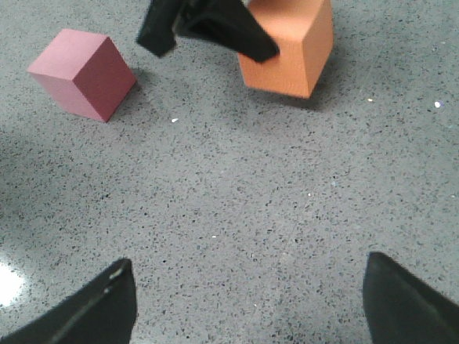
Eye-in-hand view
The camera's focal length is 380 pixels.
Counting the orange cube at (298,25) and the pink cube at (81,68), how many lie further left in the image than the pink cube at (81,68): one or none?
none
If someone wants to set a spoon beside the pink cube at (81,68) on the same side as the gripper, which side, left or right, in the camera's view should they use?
right
